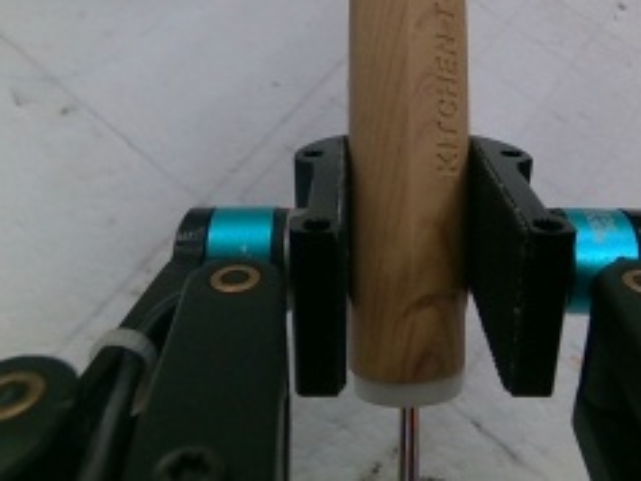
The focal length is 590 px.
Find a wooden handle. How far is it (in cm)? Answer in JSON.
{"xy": [409, 6], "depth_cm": 8.3}
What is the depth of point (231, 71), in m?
0.17
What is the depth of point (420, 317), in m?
0.08
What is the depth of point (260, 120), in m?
0.16
